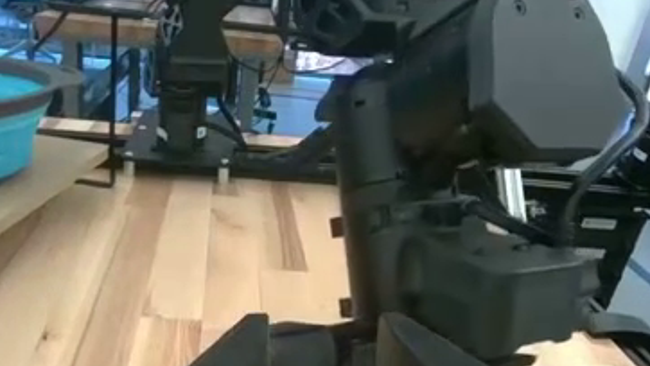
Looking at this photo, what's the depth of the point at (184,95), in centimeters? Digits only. 65.0
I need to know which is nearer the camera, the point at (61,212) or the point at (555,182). point at (61,212)
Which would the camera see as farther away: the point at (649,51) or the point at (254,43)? point at (649,51)
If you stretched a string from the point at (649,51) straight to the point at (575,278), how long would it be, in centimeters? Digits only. 449.1
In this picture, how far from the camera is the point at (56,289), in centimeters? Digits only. 41.5
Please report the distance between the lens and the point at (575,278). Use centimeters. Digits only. 22.3
